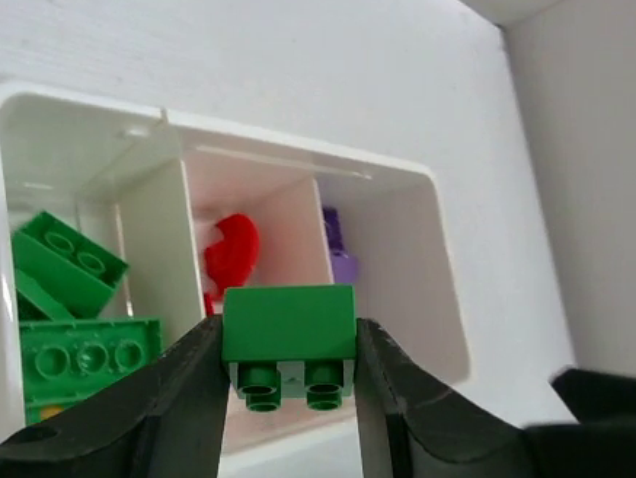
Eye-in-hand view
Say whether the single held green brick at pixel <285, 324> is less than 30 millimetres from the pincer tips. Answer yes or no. yes
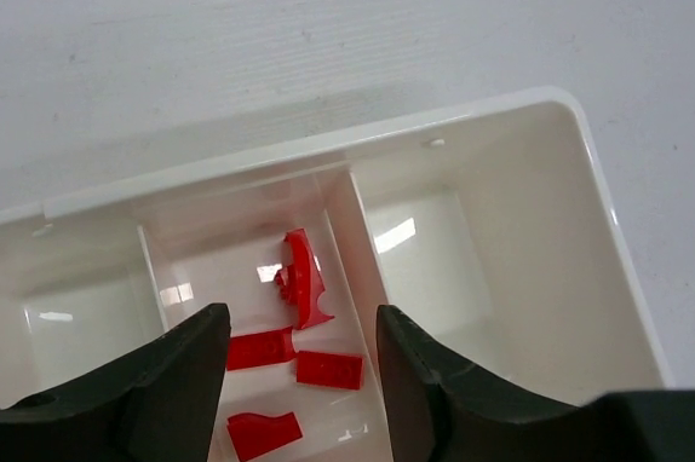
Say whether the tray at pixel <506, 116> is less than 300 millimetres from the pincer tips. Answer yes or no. yes
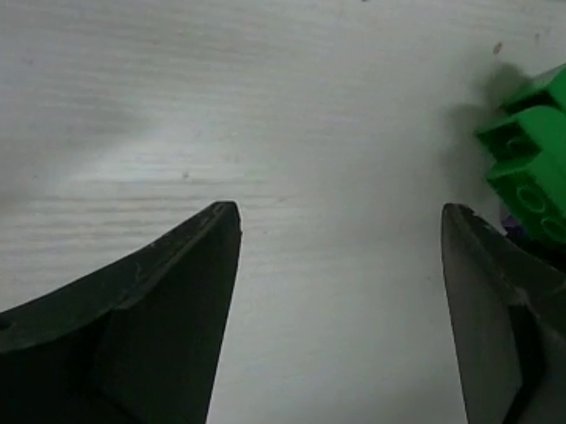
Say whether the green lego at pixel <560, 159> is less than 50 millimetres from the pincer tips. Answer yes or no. no
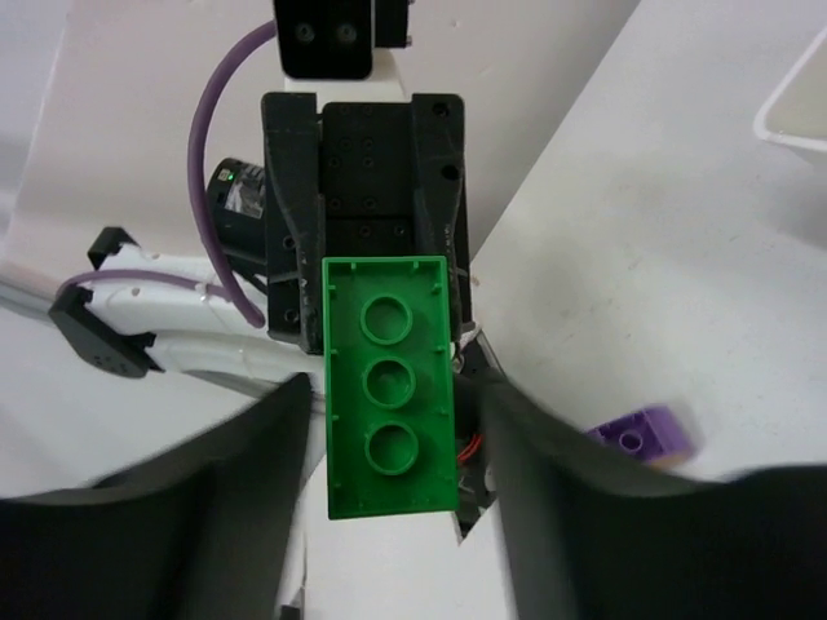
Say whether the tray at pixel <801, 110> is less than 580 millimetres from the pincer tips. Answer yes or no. yes
